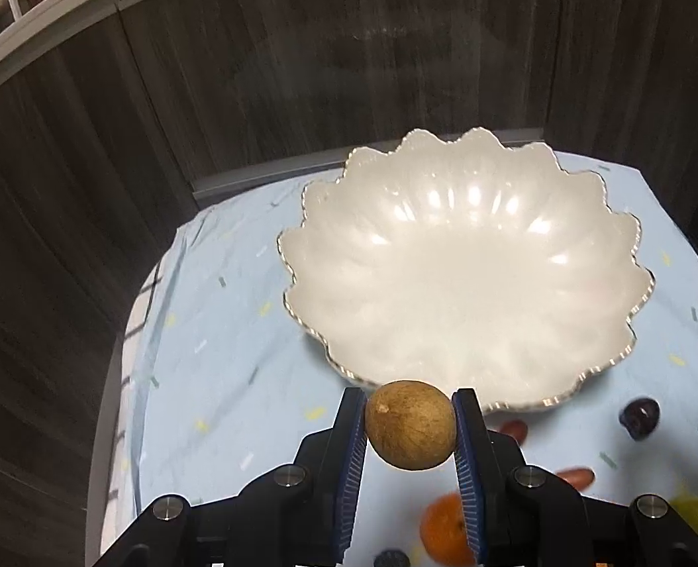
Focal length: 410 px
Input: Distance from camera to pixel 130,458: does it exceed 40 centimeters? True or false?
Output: false
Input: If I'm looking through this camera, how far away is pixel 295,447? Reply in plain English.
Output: I'd say 27.3 centimeters.
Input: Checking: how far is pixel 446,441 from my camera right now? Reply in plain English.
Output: 10.1 centimeters from the camera.
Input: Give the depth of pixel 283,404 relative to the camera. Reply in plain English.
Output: The camera is 29.6 centimeters from pixel 283,404.
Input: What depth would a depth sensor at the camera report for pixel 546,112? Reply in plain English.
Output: I'd estimate 55.0 centimeters.
